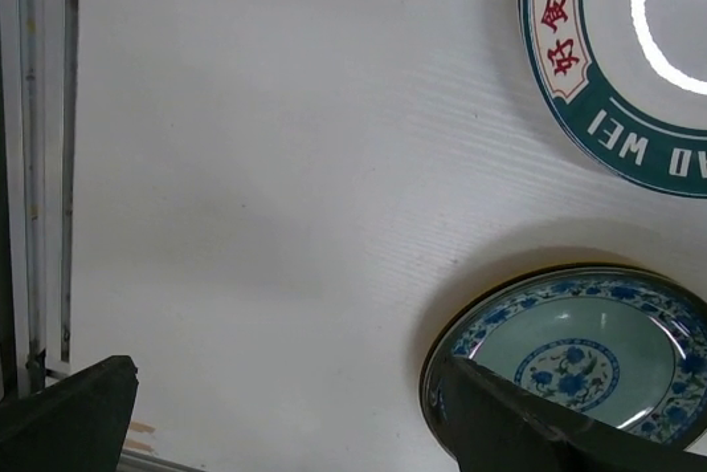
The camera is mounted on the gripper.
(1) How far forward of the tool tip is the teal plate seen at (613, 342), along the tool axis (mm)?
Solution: 71
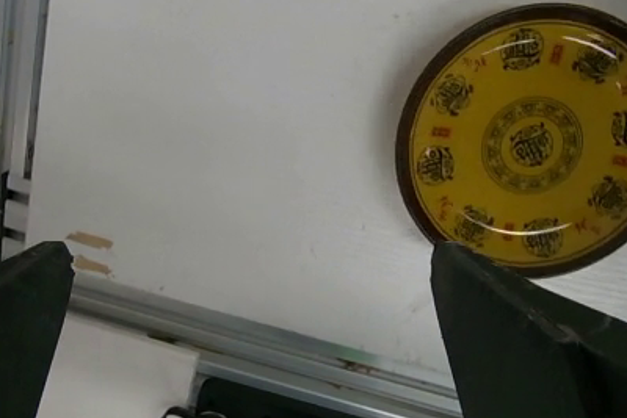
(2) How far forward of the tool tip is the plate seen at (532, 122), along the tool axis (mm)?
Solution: 159
